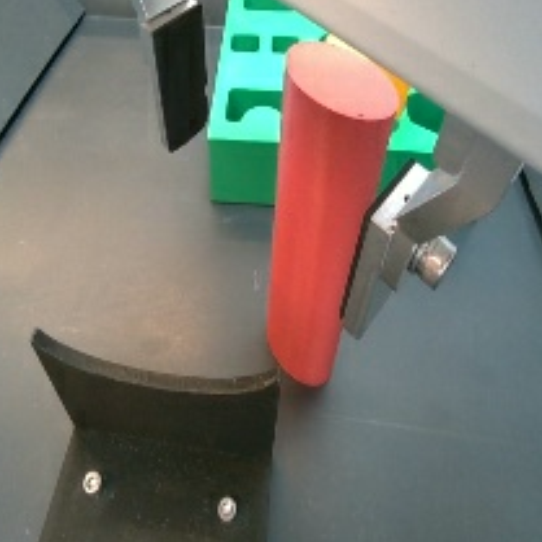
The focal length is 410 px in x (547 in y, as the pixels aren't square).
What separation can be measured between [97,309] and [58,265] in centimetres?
5.0

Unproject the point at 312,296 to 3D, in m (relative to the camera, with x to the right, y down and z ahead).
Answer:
(0.022, 0.010, 0.216)

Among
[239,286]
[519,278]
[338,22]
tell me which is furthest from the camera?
[519,278]

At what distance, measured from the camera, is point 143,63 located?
46.2 centimetres

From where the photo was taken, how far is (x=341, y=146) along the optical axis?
0.535ft

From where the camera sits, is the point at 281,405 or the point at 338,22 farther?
the point at 281,405

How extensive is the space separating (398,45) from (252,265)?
0.25 meters

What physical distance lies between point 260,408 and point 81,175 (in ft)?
0.85

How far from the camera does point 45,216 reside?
1.082ft

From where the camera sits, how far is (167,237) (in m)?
0.33

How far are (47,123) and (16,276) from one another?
155 mm

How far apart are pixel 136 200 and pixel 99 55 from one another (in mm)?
207

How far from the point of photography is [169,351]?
273 millimetres

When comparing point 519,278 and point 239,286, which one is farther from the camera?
point 519,278

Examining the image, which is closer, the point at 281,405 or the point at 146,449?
the point at 146,449

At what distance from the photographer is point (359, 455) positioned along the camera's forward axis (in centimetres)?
24.6

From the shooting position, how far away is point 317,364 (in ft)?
0.82

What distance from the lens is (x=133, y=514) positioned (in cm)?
21.2

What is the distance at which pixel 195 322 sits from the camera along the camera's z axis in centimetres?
28.6

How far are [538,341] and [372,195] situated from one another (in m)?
0.19

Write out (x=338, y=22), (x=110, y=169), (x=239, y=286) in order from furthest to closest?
(x=110, y=169) > (x=239, y=286) > (x=338, y=22)

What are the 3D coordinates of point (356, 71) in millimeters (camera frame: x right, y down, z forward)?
(35, -62, 172)

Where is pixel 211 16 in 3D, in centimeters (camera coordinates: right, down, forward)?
(-7.5, -24.0, 50.8)
